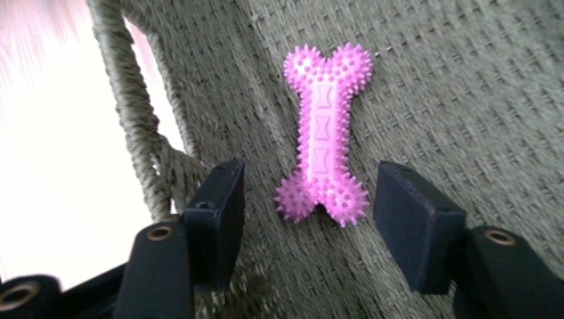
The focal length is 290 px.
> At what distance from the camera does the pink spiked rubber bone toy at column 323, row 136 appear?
~7.0in.
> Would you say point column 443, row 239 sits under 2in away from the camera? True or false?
False.
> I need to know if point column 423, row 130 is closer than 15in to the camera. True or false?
True.
